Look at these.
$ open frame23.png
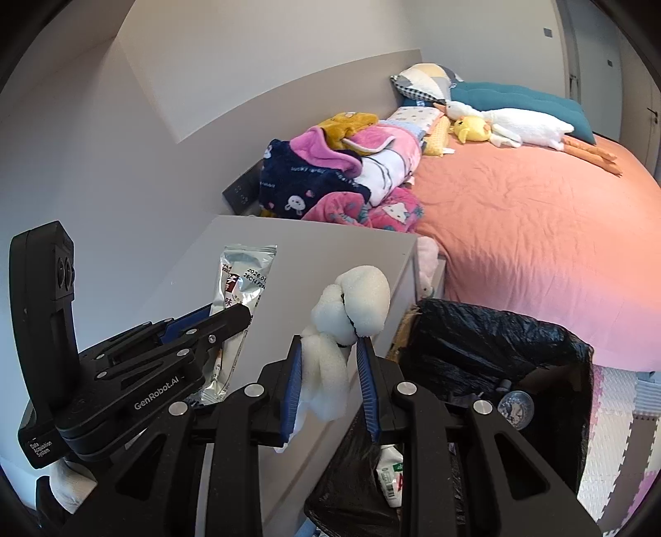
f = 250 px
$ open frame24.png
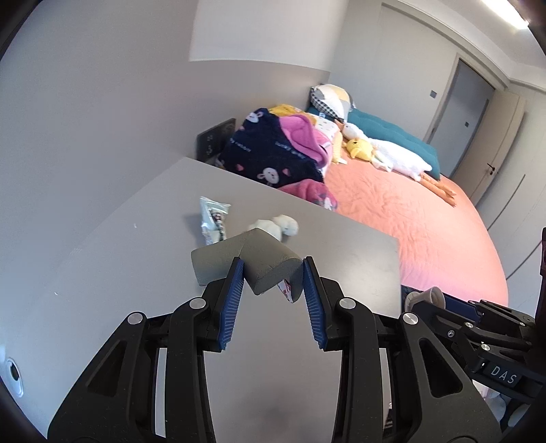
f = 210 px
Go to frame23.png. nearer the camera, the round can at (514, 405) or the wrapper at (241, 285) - The wrapper.
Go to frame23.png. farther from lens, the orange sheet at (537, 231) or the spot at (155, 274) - The orange sheet at (537, 231).
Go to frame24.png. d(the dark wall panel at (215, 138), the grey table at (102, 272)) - 42.0 centimeters.
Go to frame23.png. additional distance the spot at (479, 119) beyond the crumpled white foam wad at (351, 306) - 83.5 centimeters.
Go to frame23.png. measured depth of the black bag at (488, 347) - 34.6 centimeters.
